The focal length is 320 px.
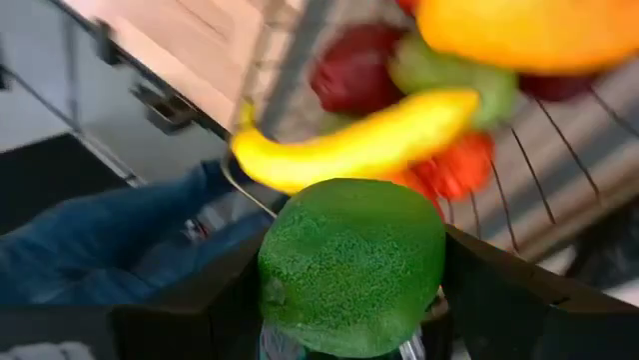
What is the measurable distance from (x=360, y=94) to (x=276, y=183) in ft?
0.29

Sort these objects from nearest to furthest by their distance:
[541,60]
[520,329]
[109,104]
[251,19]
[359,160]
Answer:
[520,329] < [541,60] < [359,160] < [251,19] < [109,104]

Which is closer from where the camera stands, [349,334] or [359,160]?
[349,334]

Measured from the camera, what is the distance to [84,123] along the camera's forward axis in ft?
7.08

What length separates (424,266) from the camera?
3.18 inches

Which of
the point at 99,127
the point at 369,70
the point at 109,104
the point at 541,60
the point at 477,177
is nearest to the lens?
the point at 541,60

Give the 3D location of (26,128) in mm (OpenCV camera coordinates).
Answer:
(-2318, -423, 2514)

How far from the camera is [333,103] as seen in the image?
0.806 feet

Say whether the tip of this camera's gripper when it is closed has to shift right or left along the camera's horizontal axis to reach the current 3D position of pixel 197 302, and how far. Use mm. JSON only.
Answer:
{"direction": "left", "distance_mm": 33}

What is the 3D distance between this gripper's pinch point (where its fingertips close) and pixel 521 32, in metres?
0.13

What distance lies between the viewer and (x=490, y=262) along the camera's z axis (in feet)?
0.24

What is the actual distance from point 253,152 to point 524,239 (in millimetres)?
275

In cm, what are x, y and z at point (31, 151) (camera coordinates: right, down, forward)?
(-180.8, -19.2, 199.4)

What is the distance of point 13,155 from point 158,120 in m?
2.24

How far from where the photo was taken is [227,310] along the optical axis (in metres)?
0.07

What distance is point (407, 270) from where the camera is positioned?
7.7 cm

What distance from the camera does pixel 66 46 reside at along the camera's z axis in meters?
1.84

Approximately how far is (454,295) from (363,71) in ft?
0.59

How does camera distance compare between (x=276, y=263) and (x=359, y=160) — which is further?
(x=359, y=160)

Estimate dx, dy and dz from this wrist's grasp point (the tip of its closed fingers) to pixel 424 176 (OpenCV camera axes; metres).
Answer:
(0.076, -0.023, 0.159)

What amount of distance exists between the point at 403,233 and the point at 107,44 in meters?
0.53

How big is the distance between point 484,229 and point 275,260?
12.30 inches

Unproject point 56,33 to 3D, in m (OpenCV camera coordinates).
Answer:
(-1.512, -0.849, 1.825)

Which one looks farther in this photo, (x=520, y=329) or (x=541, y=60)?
(x=541, y=60)

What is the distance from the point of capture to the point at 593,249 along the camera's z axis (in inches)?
9.32

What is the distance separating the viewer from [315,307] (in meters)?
0.07

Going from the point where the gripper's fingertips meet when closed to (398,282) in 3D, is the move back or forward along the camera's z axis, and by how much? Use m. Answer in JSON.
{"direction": "back", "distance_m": 0.033}
